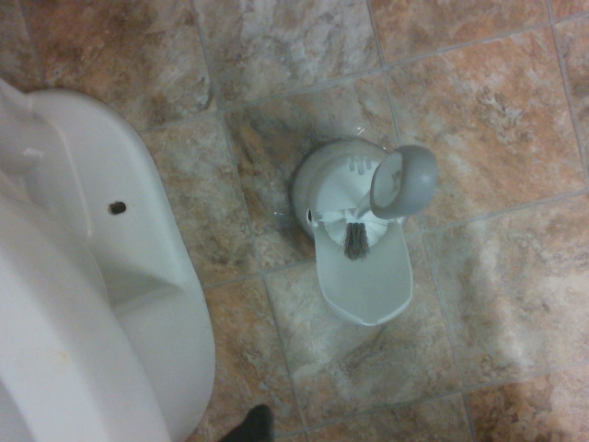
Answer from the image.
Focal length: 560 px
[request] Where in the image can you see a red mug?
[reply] No red mug visible
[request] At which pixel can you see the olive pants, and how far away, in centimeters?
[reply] Not found
